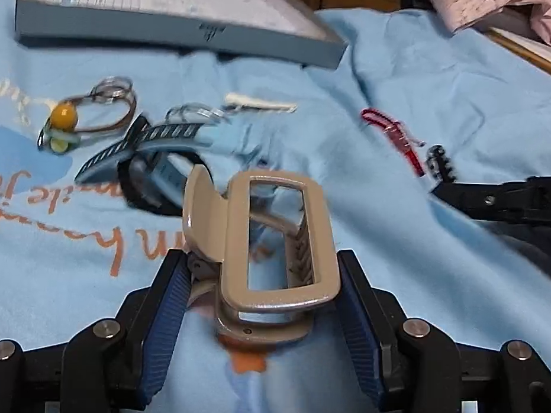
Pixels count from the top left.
**Question:** To push the beige clip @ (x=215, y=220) toward the yellow bead @ (x=64, y=116), should I put my hand on the left or right side of the beige clip, as seen from the camera?
**Answer:** right

**Question:** Sweeping your eyes across from the right edge, would the yellow bead @ (x=64, y=116) be seen after or before the midpoint?
**Answer:** after

**Question:** If a flash went off at the camera, which object would its light reach first, the yellow bead @ (x=64, y=116) or the beige clip?
**Answer:** the beige clip

**Question:** Would a line sliding down from the top of the photo reach the yellow bead @ (x=64, y=116) before the beige clip?
**Answer:** yes

